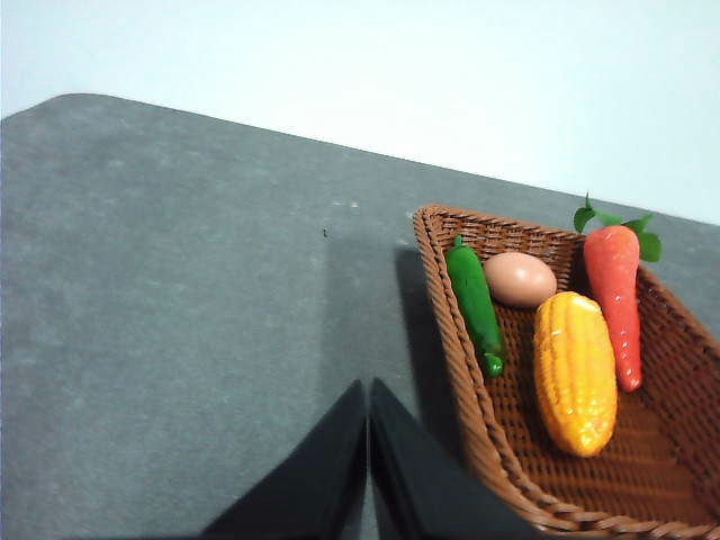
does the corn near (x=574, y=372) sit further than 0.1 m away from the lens yes
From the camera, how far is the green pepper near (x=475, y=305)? around 0.36 m
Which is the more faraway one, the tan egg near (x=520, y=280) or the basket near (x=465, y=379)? the tan egg
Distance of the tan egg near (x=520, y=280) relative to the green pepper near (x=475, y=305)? around 0.06 m
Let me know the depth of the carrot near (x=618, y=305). around 0.38 m
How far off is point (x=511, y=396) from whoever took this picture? around 0.33 m
